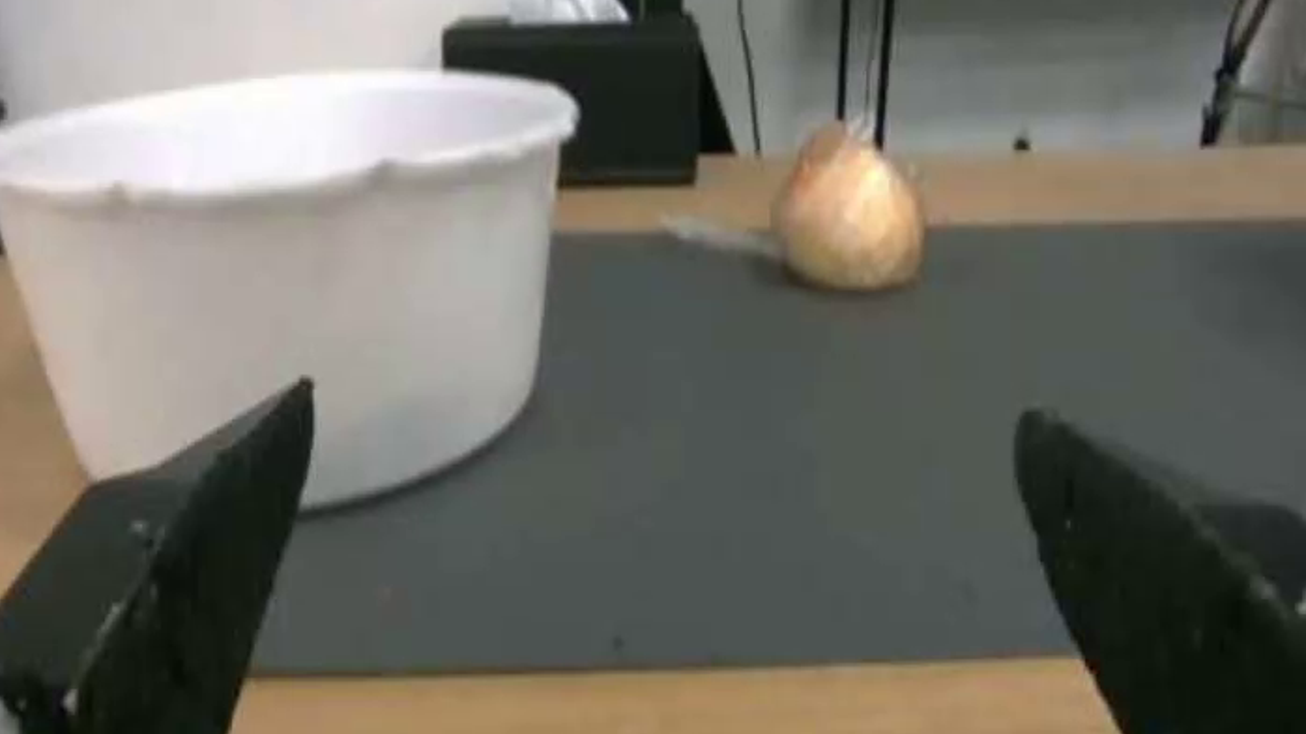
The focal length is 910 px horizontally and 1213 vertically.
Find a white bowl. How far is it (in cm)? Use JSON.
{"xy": [227, 244], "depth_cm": 27.8}
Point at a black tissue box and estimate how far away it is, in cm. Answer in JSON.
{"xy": [631, 75], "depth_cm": 71.3}
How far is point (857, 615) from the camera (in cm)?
28.1
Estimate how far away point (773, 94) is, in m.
3.008
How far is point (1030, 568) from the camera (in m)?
0.297
